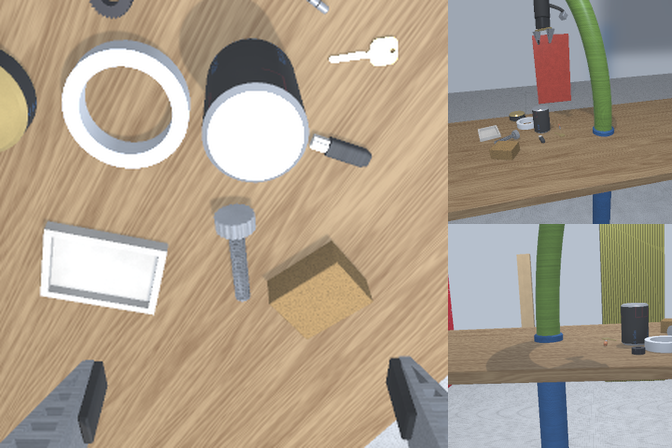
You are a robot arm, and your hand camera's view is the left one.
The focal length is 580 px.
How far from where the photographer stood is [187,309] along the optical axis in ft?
2.06

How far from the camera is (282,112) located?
15.14 inches

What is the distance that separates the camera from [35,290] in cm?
61.4

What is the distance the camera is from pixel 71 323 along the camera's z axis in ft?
2.10

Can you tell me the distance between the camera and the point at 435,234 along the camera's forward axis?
57.0 centimetres

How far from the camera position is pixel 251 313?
63.0cm

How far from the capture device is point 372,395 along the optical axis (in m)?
0.70

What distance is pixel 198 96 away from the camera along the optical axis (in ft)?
1.62

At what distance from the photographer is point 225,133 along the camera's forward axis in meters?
0.39
